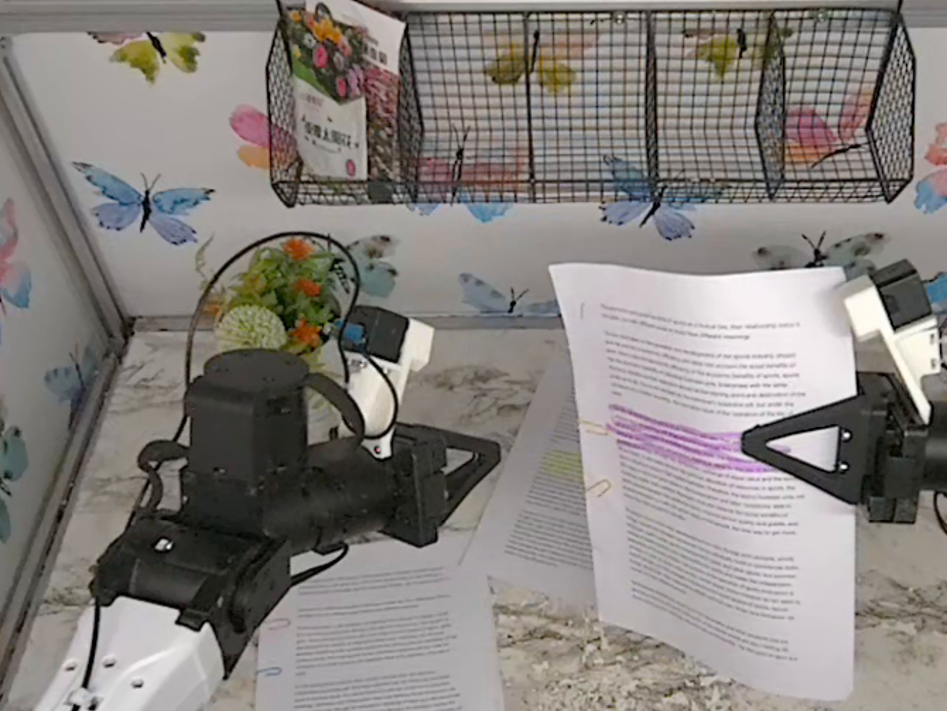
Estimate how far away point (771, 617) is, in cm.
72.1
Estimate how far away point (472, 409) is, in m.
1.15
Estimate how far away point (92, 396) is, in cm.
123.2
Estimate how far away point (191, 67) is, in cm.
102.5
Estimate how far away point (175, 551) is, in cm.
55.0
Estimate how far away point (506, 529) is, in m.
1.05
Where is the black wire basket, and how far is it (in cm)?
(536, 88), 100.1 cm
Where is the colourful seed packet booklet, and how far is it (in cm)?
(332, 71), 91.4 cm
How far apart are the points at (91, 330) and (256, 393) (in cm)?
77.2
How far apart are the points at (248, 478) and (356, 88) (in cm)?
45.1
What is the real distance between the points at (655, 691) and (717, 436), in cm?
34.6
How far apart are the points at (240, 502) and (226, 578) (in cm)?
5.3
